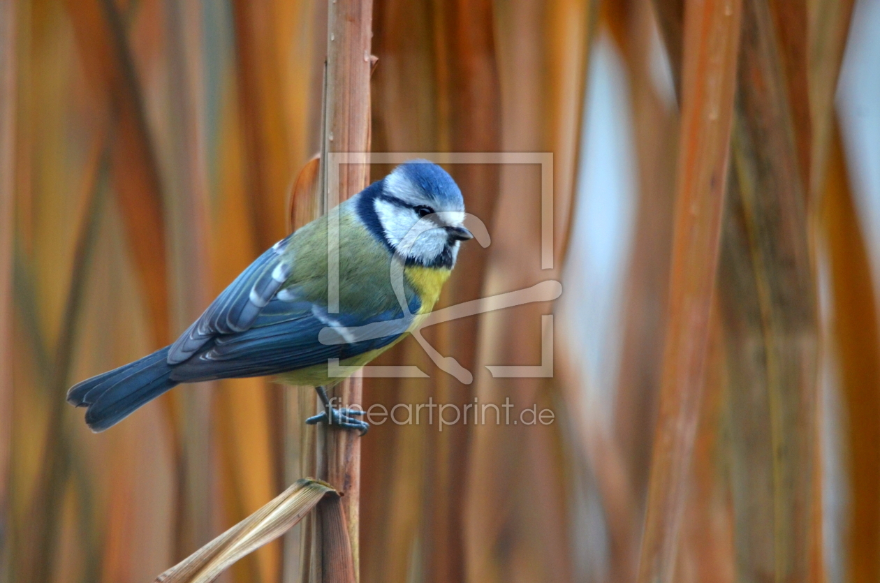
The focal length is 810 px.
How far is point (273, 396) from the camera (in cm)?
21.2
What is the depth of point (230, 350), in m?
0.189
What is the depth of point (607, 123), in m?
0.220
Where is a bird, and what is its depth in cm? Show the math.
Location: (306, 304)
Endpoints: (91, 427), (464, 213)
Size in the image = sqrt((464 - 91)^2 + (427 - 213)^2) = 430 px
Real size ≈ 10.7 cm
Depth = focal length * real size / size in the image = 810 * 10.7 / 430 = 20.2 cm
